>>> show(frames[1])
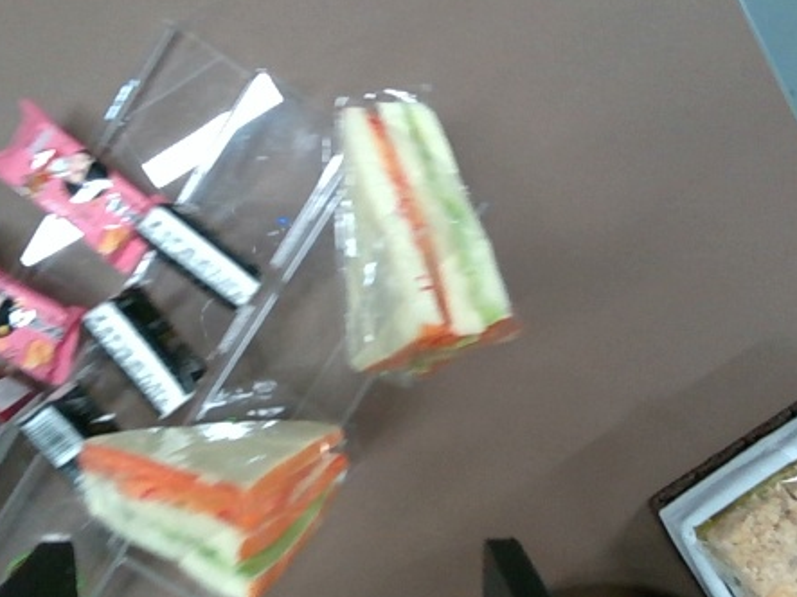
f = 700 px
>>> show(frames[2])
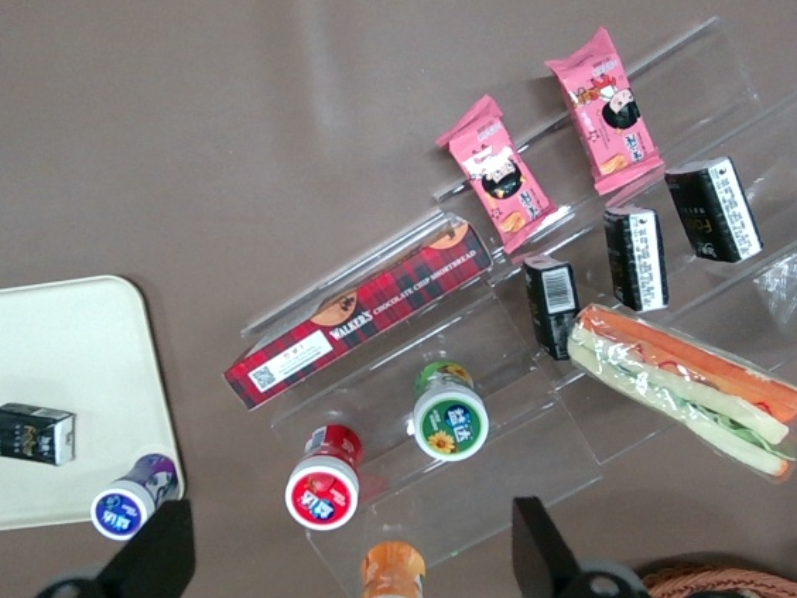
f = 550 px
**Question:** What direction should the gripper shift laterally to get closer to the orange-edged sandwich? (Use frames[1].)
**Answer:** left

